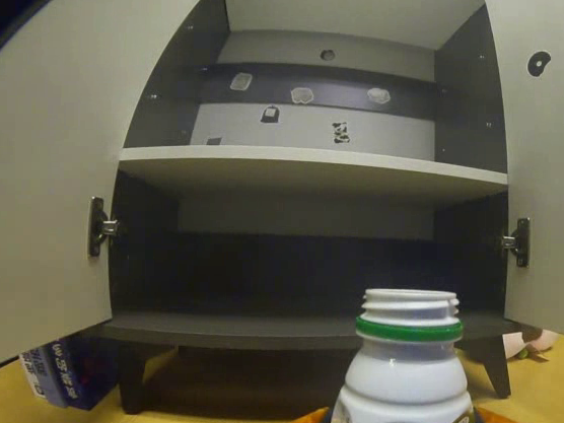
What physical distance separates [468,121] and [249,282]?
0.506 meters

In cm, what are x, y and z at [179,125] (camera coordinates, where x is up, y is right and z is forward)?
(17.1, -19.3, 54.2)

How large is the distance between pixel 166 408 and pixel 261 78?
0.691m

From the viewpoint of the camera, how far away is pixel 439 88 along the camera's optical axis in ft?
1.959

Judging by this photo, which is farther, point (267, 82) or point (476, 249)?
point (267, 82)

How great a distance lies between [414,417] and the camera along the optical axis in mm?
74

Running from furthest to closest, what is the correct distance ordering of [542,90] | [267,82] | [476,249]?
[267,82], [476,249], [542,90]

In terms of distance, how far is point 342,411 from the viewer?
0.304ft

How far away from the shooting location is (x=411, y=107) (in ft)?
2.047

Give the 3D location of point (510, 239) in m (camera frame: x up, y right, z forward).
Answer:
(-0.032, 0.261, 0.305)

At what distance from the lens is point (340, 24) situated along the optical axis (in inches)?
24.51

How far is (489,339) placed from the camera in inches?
14.14

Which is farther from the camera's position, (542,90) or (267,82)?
(267,82)

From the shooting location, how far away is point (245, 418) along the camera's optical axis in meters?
0.376

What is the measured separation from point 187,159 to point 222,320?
0.731ft

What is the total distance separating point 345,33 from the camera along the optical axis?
0.653 meters

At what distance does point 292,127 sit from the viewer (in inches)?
24.71

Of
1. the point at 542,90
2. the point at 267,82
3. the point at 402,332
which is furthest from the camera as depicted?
the point at 267,82

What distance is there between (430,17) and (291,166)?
51.7cm

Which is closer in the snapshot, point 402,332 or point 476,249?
point 402,332

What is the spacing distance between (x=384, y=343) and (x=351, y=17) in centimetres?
73.3

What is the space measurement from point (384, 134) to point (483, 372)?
1.851ft

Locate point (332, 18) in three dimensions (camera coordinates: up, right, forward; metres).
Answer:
(0.486, 0.058, 0.602)
